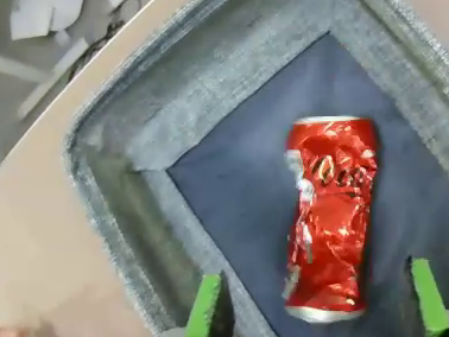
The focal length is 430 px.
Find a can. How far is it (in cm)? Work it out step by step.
Pixel: (331, 222)
Edge pixels: (328, 322), (333, 119)
Span in pixels = √((333 - 328)² + (322 - 119)²) = 203 px
True span ≈ 11.9 cm
Depth = focal length · true span / span in pixels = 430 · 11.9 / 203 = 25.2 cm
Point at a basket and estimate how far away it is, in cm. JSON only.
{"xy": [212, 97], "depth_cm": 31.2}
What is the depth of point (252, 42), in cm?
29.7
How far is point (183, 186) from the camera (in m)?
0.322
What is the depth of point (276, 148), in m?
0.300
